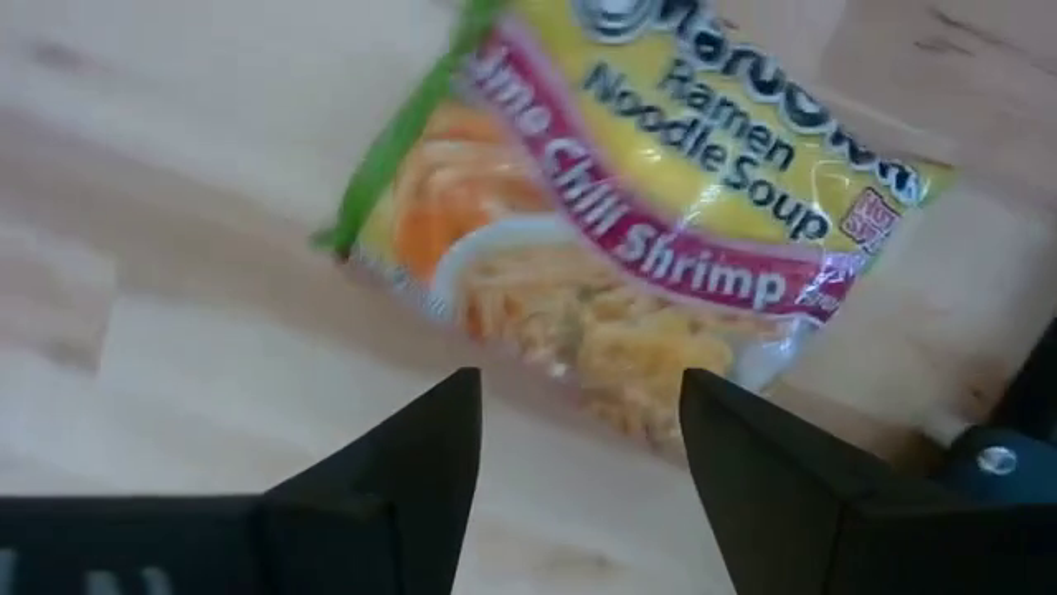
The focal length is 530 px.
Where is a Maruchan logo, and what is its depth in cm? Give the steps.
Location: (606, 23)
Edge pixels: (580, 22), (651, 22)
Apparent size = 651 - 580 = 71 px
Actual size ≈ 1.7 cm
Distance from the camera = focal length · actual size / apparent size = 530 · 1.7 / 71 = 12.7 cm
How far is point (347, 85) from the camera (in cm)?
16.5
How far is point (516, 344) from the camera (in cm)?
14.6
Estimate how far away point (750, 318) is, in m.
0.136
